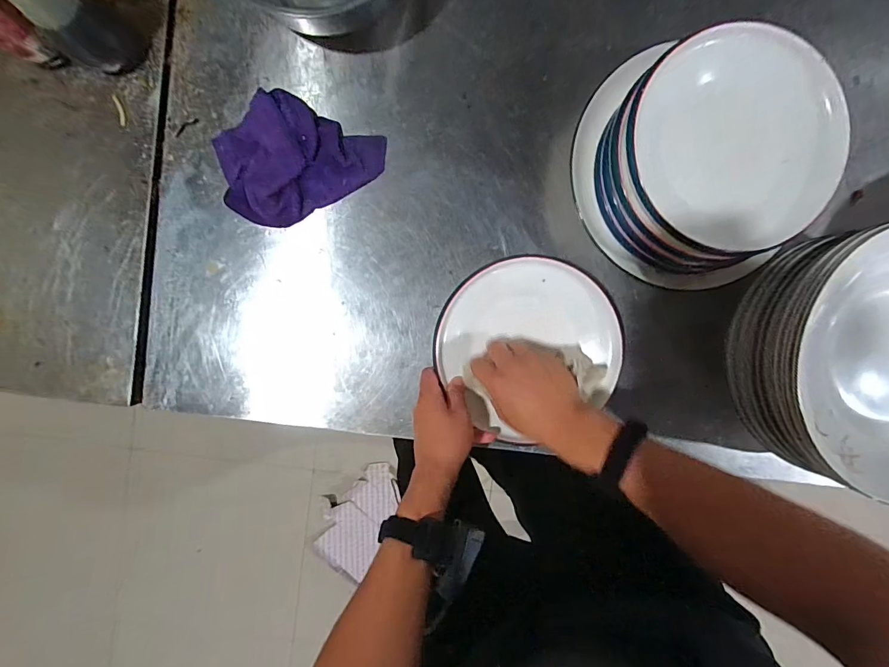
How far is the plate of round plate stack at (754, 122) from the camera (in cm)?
43.7
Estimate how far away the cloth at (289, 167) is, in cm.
50.9
